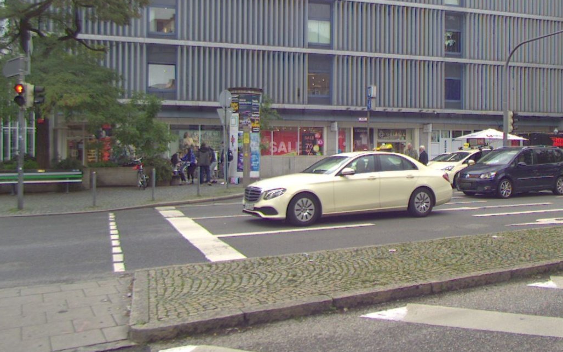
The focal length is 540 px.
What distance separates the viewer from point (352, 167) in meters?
11.3

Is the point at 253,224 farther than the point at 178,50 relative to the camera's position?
No

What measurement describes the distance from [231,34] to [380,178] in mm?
28619

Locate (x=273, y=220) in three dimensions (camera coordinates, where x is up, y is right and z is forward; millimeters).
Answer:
(-873, -143, 11283)

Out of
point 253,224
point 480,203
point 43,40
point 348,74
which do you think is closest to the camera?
point 253,224

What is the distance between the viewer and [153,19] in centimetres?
3889

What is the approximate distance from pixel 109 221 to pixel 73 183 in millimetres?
9272

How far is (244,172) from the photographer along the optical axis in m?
20.8

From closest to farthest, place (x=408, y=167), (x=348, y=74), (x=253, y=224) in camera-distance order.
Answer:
(x=253, y=224) → (x=408, y=167) → (x=348, y=74)

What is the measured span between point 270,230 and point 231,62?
30188 mm

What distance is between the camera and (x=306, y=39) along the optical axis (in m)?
39.8

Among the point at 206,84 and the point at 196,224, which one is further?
the point at 206,84

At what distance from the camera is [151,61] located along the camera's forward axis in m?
37.7

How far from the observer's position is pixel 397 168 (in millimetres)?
11675

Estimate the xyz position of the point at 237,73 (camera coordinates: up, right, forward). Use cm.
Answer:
(695, -305, 3809)

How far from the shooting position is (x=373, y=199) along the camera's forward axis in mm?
11359

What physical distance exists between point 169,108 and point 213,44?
5.30 meters

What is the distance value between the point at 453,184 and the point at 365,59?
29299mm

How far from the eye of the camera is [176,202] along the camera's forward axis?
15267 millimetres

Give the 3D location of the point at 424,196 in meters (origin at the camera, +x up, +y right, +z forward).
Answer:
(-0.46, 3.26, 12.02)

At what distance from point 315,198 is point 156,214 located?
3987mm

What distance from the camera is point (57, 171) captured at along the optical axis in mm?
19544
